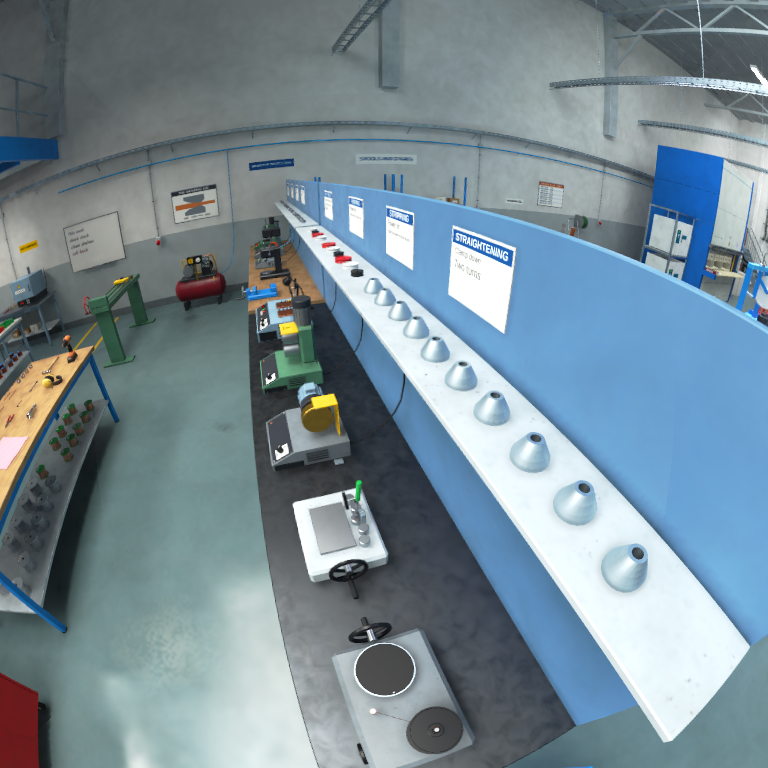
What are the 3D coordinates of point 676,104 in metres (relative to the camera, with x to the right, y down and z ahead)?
(9.266, -8.854, 6.676)

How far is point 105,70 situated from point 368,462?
744.8 centimetres

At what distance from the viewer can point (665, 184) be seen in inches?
252.44

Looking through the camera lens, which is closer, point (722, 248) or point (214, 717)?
point (214, 717)

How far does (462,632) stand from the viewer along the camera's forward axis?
0.979 metres

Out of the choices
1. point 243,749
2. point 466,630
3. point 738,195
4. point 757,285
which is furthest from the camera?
point 738,195

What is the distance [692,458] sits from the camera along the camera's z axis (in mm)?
414

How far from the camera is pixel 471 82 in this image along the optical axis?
5.484 metres

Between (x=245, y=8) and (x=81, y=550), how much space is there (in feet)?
25.303

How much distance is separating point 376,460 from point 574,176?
9.098m

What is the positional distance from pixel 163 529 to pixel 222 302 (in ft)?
15.199

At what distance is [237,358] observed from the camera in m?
4.214

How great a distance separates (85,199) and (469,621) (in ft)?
24.933

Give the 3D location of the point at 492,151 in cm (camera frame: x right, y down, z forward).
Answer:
(225.3, -482.8, 643.4)

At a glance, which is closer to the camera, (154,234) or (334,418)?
(334,418)

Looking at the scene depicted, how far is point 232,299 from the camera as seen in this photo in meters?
6.008

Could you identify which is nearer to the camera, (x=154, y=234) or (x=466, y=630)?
(x=466, y=630)

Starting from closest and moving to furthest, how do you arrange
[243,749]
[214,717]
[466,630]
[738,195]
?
[466,630], [243,749], [214,717], [738,195]

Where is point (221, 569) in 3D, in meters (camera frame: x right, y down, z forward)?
(-1.017, 1.161, 1.968)

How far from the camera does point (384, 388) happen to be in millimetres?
1964

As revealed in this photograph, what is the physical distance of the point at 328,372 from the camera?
229.9 cm

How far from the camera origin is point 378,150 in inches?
230.05

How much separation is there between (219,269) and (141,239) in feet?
5.290
